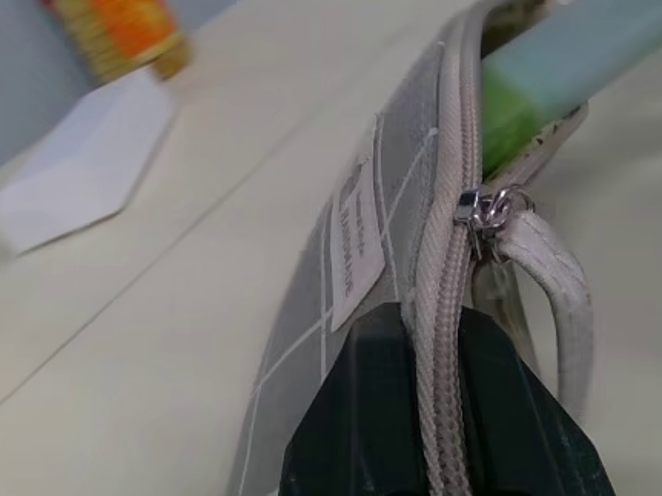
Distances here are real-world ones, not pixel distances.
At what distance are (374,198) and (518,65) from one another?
5.2cm

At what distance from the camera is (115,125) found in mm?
424

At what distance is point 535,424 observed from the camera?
64 mm

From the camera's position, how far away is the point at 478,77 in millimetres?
117

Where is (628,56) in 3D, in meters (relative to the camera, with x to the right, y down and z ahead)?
(0.080, -0.052, 0.163)

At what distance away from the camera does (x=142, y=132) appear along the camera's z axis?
0.448m

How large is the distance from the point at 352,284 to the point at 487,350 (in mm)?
55

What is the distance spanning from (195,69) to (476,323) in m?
0.596

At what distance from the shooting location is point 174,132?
48.0 cm

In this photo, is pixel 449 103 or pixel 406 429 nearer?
pixel 406 429

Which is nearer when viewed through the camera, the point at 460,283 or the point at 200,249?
the point at 460,283

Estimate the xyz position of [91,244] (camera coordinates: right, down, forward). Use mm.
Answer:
(-143, -2, 373)

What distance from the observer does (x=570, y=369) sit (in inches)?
3.77

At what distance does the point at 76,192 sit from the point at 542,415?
36.9cm

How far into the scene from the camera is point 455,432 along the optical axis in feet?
0.215

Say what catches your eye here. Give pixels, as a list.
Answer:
- white pull cord [559,320]

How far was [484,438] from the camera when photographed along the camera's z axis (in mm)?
63
